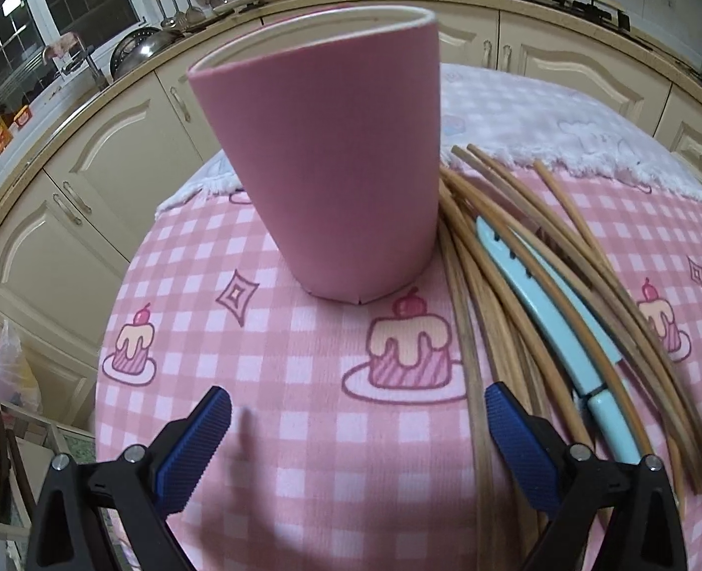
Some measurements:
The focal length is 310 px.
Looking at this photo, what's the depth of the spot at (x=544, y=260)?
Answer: Roughly 4.6 inches.
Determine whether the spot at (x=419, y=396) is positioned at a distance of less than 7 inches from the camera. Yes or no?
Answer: Yes.
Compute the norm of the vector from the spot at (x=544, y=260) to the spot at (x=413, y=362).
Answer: Roughly 2.9 inches.
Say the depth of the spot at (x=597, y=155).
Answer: Roughly 6.4 inches.
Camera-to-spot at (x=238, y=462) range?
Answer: Roughly 4.3 inches.
